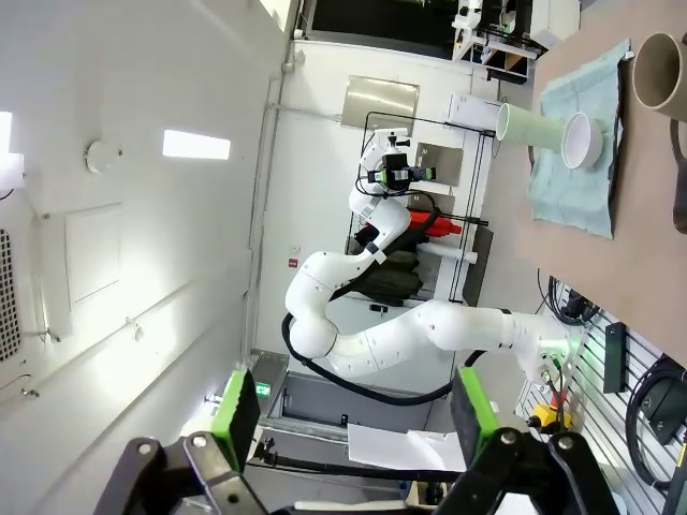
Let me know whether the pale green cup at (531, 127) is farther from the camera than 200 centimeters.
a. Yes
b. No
b
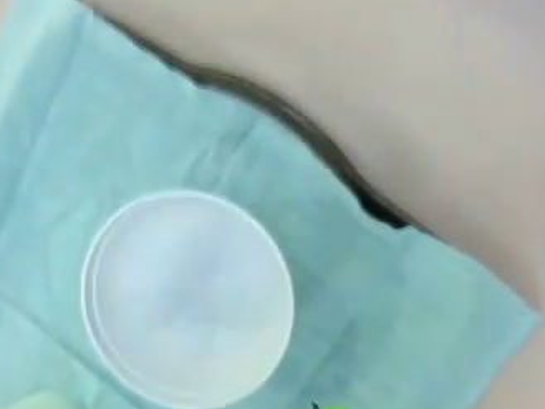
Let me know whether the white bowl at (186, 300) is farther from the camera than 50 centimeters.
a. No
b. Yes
a
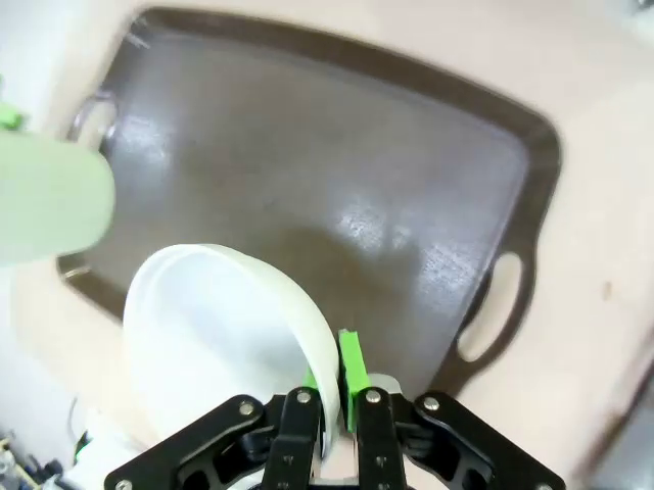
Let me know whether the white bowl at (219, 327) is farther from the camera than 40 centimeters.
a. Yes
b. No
b
